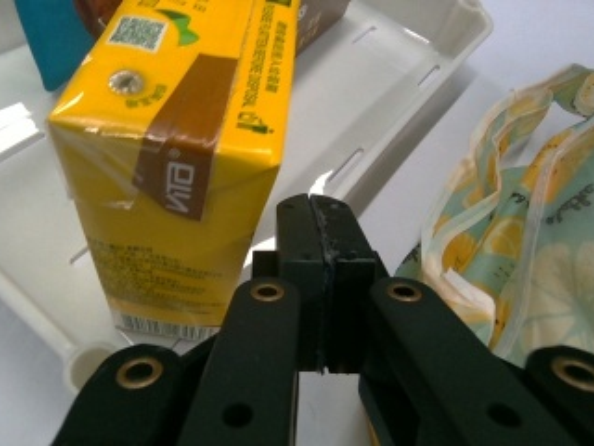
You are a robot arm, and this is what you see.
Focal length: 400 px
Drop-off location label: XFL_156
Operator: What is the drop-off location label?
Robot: The drop-off location label is XFL_156.
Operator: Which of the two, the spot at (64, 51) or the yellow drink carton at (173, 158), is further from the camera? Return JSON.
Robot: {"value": "spot at (64, 51)"}
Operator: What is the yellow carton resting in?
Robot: The yellow carton is resting in a white plastic tray.
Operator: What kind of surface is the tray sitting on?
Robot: A plain white surface
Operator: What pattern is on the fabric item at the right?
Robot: It has a print of yellow fruit and pale flowers on a light green background.
